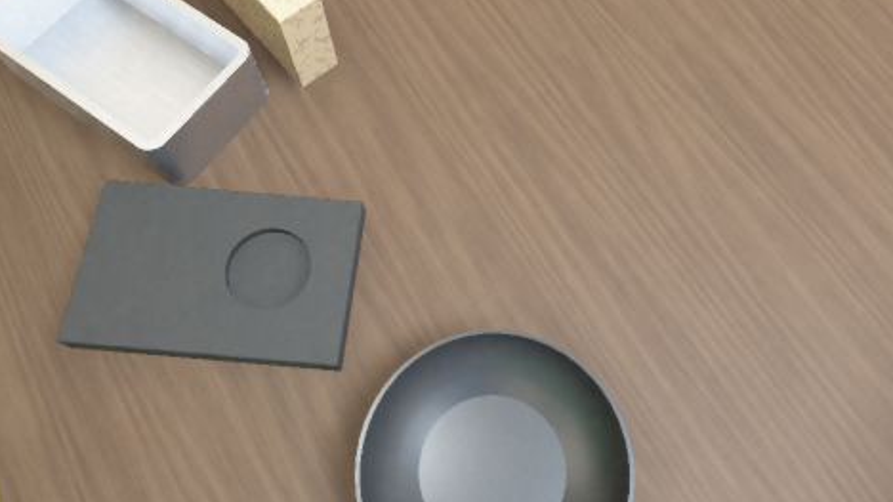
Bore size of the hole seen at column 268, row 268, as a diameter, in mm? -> 37
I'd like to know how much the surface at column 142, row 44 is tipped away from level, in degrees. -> 0
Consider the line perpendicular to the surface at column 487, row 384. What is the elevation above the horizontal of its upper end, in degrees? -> 64
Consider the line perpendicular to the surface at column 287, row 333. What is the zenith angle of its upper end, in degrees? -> 0
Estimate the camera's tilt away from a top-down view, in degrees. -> 19
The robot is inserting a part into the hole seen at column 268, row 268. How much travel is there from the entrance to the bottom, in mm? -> 5
